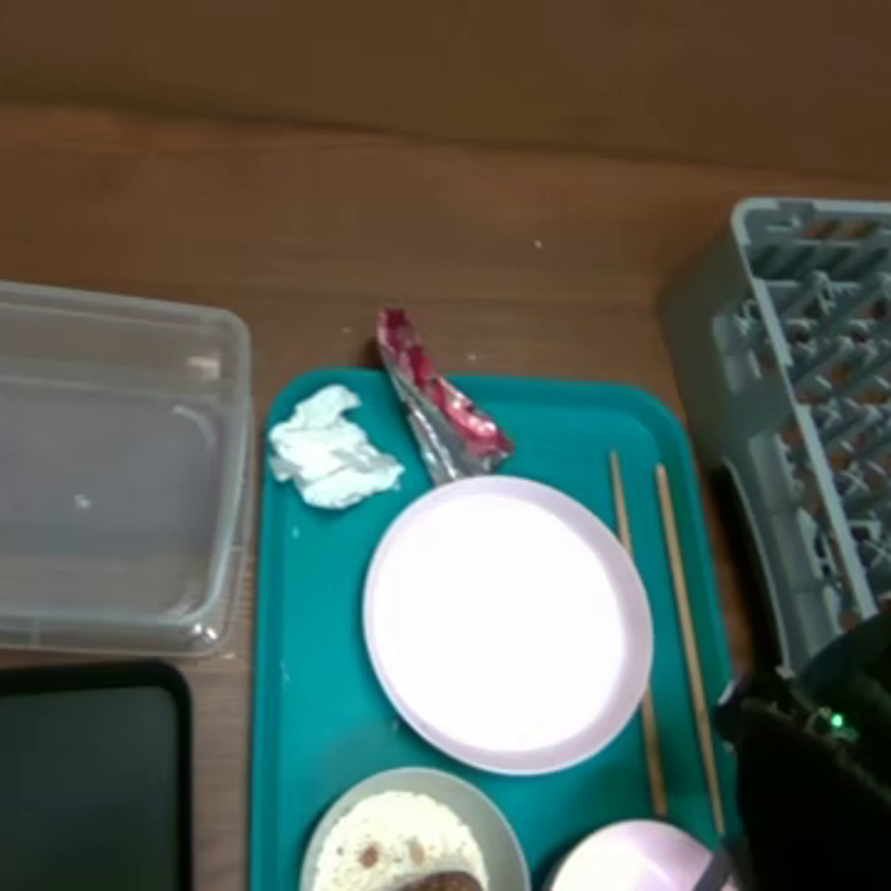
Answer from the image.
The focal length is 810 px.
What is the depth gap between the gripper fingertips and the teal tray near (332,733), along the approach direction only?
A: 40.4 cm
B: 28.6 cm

B

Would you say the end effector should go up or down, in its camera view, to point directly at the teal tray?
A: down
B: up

A

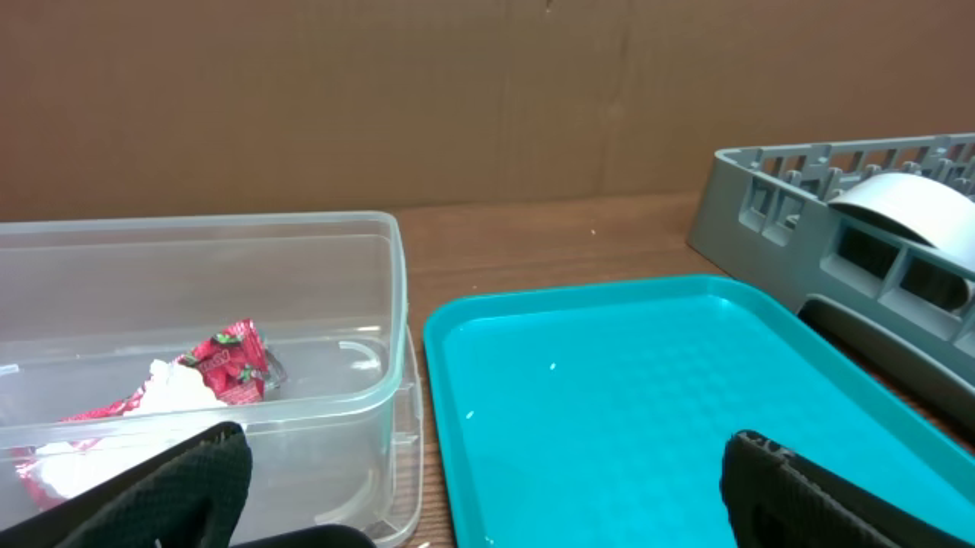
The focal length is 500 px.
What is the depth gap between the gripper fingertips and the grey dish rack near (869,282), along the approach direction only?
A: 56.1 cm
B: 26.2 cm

B

